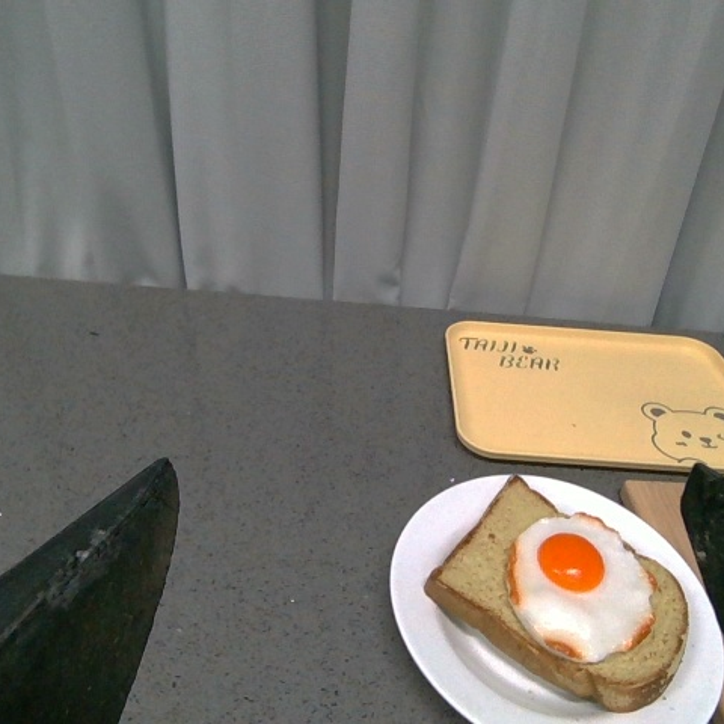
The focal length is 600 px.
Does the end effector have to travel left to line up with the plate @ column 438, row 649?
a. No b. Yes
a.
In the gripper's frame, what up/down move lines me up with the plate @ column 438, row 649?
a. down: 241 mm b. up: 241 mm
a.
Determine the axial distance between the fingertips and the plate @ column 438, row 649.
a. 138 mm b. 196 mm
a.
